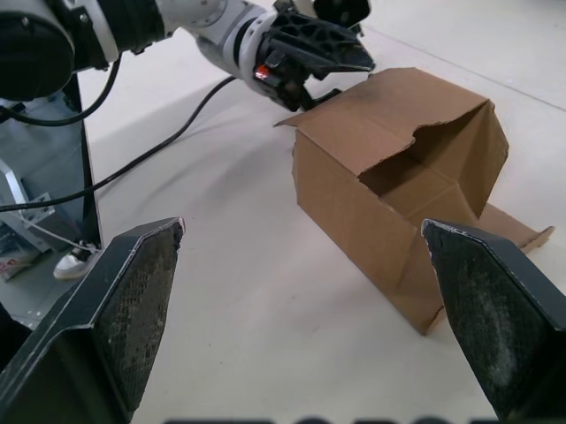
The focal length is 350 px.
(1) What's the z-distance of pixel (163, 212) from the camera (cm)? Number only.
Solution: 29.5
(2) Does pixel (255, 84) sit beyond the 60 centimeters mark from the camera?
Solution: No.
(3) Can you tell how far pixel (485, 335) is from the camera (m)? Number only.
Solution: 0.073
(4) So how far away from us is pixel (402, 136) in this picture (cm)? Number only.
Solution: 19.3
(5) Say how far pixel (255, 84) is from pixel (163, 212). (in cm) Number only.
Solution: 13.1
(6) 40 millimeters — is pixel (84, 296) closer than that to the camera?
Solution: No.
